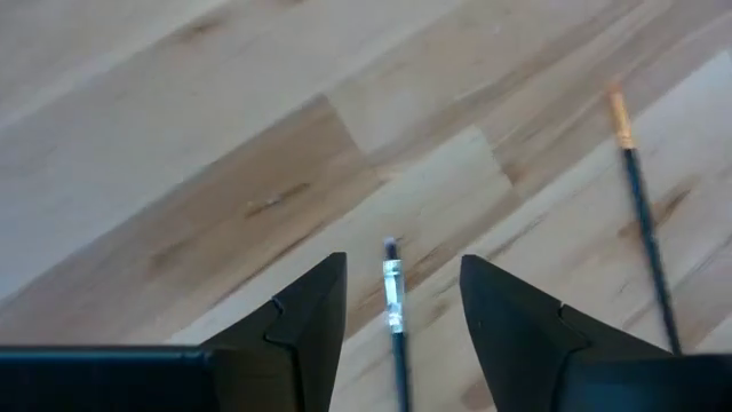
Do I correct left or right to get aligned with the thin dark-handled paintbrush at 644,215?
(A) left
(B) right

B

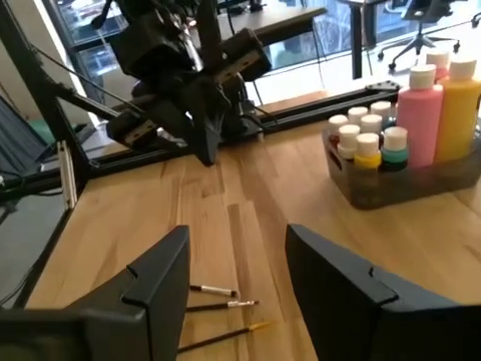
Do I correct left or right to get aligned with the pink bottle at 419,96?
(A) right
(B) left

A

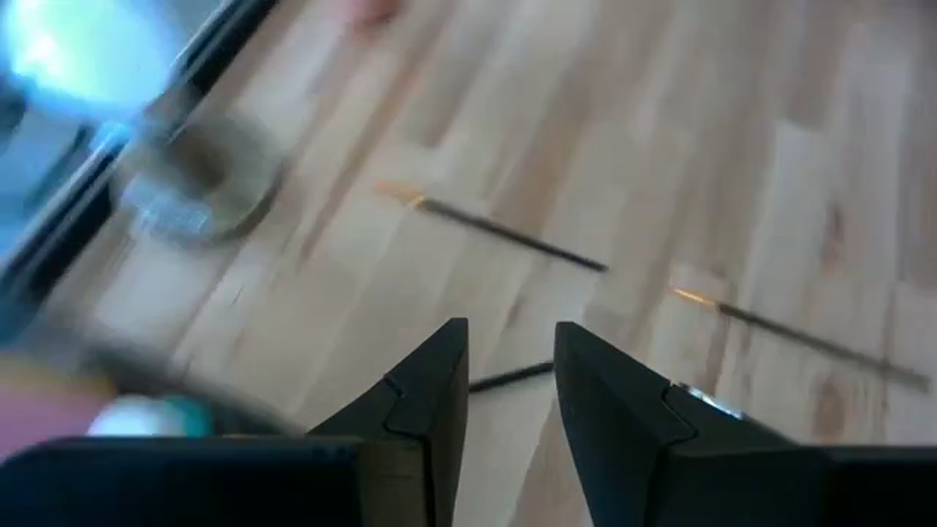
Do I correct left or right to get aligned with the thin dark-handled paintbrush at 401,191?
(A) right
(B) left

B

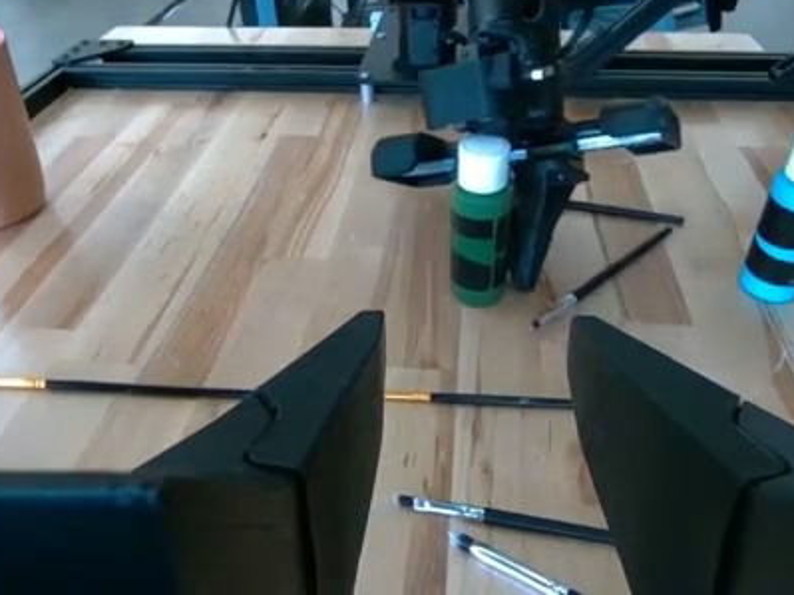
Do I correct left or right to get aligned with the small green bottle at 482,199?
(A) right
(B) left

A

